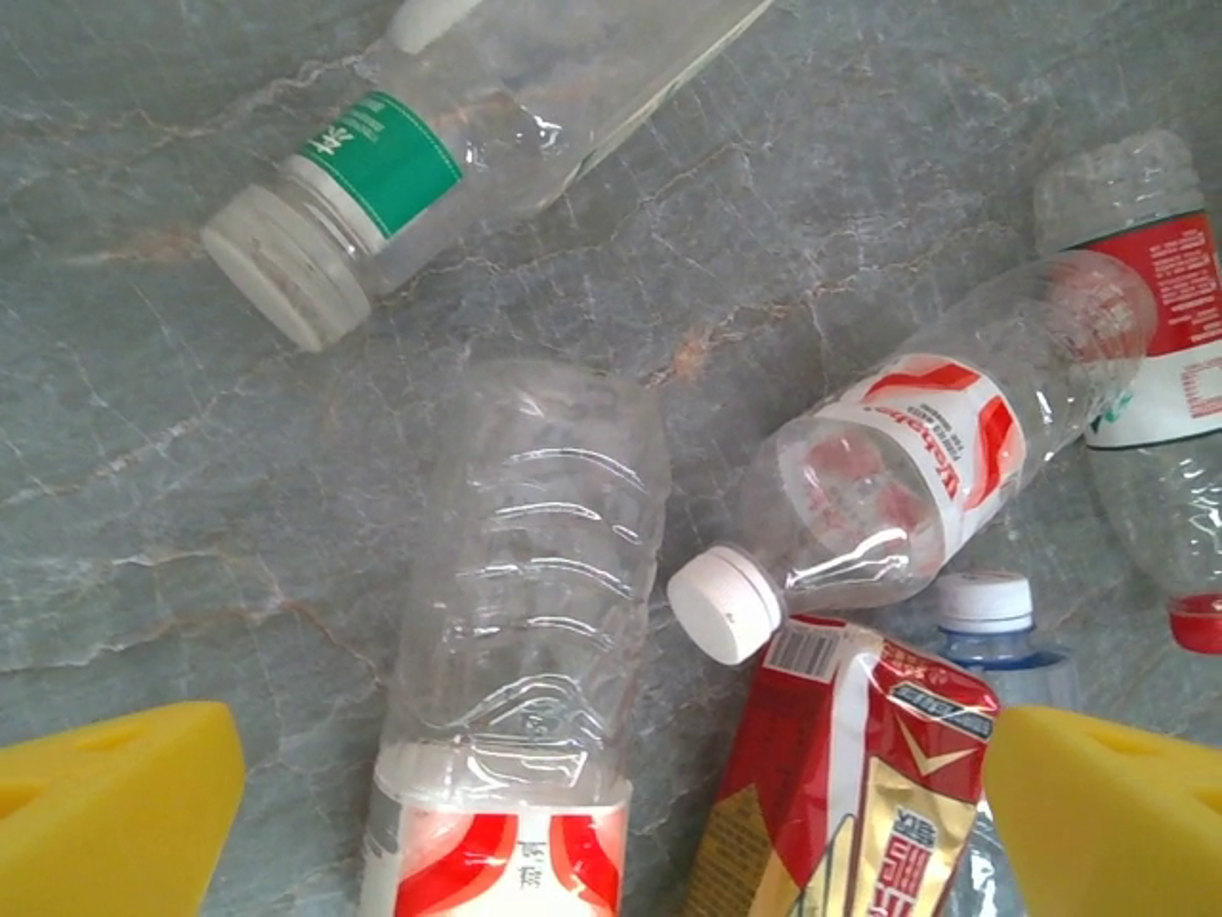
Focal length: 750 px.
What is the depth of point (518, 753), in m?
0.172
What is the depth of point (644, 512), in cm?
19.0
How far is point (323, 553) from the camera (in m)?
0.212
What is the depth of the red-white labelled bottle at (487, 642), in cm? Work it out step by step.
True size ≈ 6.1 cm
Opposite edges: (399, 632), (638, 660)
Apparent size = sqrt((638 - 399)^2 + (660 - 632)^2) = 241 px
Depth = focal length * true size / apparent size = 750 * 6.1 / 241 = 19.0 cm
